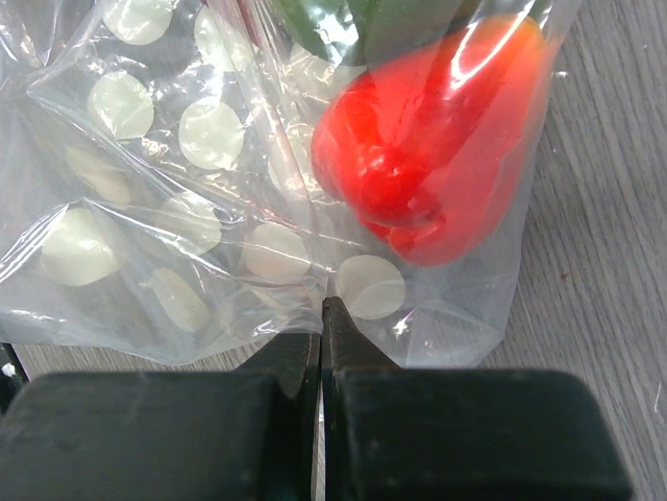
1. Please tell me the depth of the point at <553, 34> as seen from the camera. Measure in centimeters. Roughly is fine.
14 cm
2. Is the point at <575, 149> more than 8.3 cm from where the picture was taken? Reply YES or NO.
YES
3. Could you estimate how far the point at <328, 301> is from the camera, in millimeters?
137 mm
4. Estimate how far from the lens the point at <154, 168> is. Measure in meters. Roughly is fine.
0.19 m
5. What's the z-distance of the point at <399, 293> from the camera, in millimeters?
175 mm
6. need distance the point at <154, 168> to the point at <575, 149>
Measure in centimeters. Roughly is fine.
17 cm
